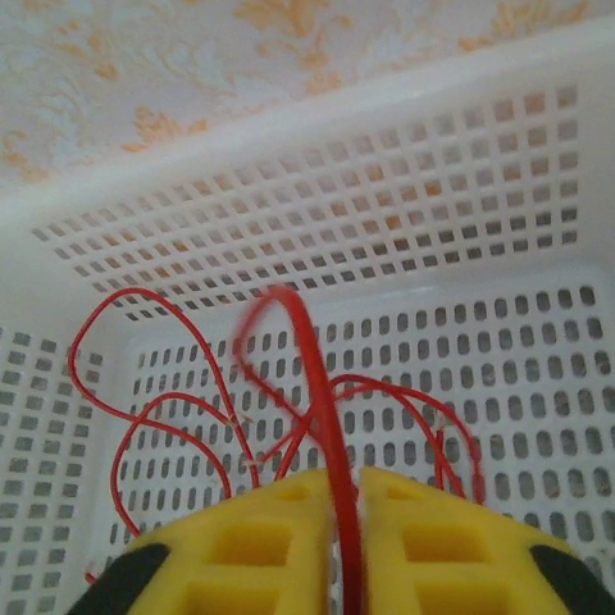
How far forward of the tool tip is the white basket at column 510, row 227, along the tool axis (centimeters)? 14.8 centimeters
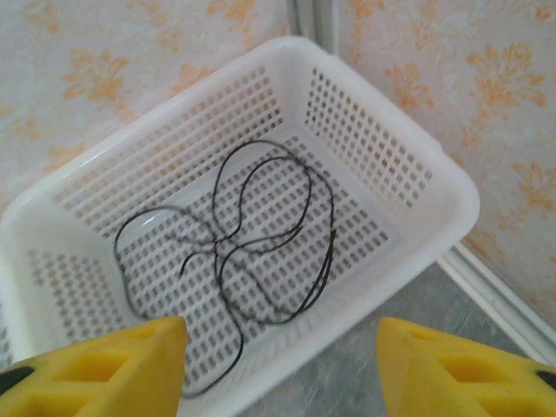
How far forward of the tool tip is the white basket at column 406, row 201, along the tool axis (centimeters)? 21.6 centimeters
